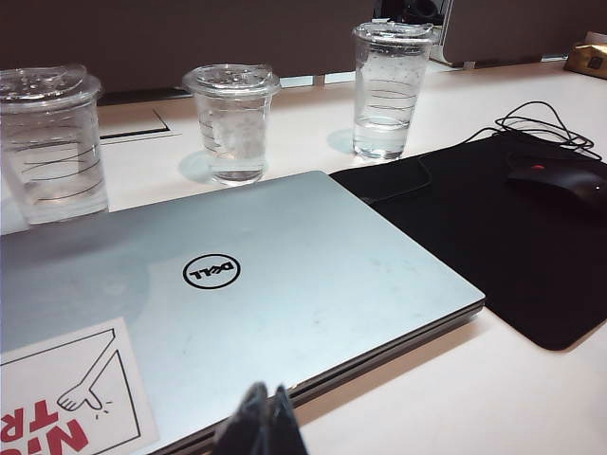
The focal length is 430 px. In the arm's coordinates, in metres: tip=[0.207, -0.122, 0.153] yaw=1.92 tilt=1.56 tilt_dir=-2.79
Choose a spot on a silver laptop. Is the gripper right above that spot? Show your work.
Silver laptop: pixel (248, 295)
Going straight down, the gripper lands: below the picture
Gap right in the picture ≈ -0.034 m
Gap up in the picture ≈ 0.172 m
Picture right, in the arm's axes = (cos(yaw), sin(yaw)) = (cos(1.92), sin(1.92)) = (-0.342, 0.940)
Picture up, in the arm's axes = (-sin(yaw), cos(yaw)) = (-0.940, -0.342)
Move = gap right × picture right + gap up × picture up = -0.034 × (-0.342, 0.940) + 0.172 × (-0.940, -0.342) = (-0.150, -0.091) m
Goal = tip + move = (0.207, -0.122) + (-0.150, -0.091) = (0.057, -0.213) m
Length of the move = √((-0.150)² + (-0.091)²) = 0.175 m
Lined up (within 0.02 m)? 0.175 ≥ 0.02, so no
